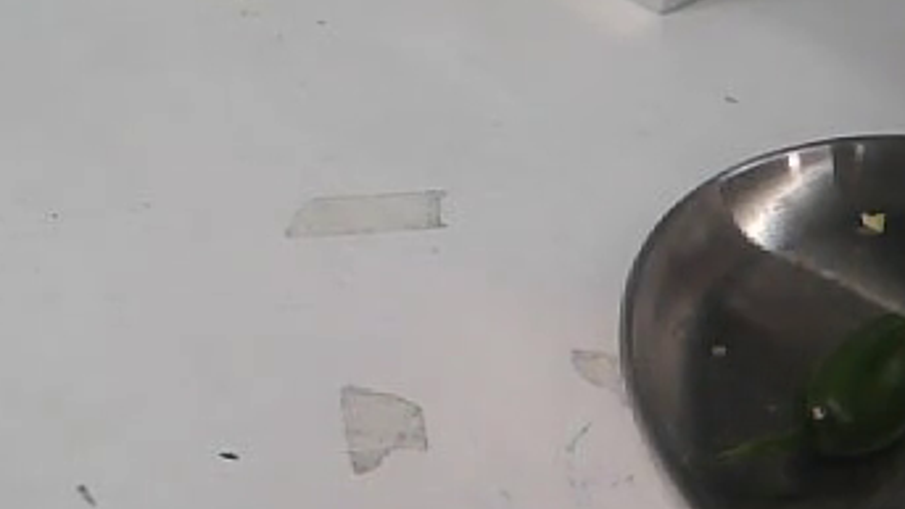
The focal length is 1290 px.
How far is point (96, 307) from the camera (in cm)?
35.9
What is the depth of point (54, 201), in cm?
39.7
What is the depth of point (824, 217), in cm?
43.4
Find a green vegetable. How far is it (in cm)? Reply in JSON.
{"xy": [872, 389], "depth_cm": 34.3}
